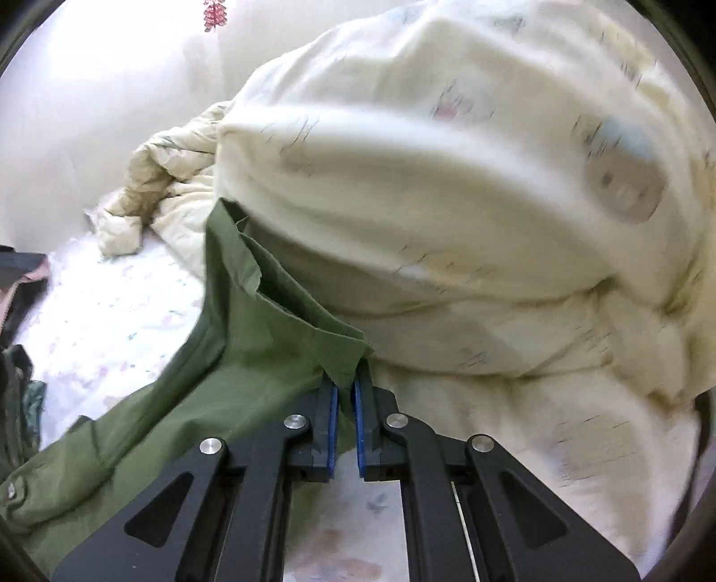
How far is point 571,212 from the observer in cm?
7.3

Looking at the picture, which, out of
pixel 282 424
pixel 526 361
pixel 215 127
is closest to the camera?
pixel 282 424

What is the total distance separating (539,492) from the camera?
0.04 meters

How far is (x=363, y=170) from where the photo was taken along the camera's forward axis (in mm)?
111

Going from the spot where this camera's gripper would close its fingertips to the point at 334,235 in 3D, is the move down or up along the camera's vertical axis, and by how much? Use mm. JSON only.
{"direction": "up", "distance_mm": 68}

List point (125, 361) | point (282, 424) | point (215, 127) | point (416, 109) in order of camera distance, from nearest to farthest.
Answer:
point (282, 424) < point (416, 109) < point (125, 361) < point (215, 127)

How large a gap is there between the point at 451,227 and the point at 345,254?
55mm

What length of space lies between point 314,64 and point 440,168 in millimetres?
108

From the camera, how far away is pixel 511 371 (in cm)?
14.1

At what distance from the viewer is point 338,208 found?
0.13 m

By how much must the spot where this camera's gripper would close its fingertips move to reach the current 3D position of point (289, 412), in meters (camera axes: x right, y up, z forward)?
(-0.020, 0.000, -0.047)

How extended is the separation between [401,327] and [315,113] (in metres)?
0.13

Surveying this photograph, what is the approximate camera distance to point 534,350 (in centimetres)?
12.6

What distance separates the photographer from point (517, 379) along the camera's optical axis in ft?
0.49

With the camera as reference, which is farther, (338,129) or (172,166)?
(172,166)

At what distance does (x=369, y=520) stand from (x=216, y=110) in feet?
2.41

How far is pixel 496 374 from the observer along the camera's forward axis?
0.524 ft

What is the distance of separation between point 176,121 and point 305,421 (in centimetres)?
140.8

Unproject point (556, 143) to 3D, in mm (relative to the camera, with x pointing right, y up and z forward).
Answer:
(79, 59, 69)

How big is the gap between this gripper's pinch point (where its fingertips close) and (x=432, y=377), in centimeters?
7.3

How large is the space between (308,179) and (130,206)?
65.9 cm

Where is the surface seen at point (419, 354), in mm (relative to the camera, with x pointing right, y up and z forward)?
(43, -33, 161)

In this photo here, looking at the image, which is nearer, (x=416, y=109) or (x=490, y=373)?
(x=416, y=109)

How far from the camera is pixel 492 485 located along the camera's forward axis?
4.8cm

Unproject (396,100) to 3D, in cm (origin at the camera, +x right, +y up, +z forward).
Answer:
(2.2, 8.9, 9.9)

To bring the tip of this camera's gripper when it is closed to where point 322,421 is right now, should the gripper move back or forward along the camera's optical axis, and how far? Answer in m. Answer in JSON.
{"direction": "back", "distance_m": 0.050}

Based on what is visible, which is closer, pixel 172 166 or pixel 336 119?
pixel 336 119
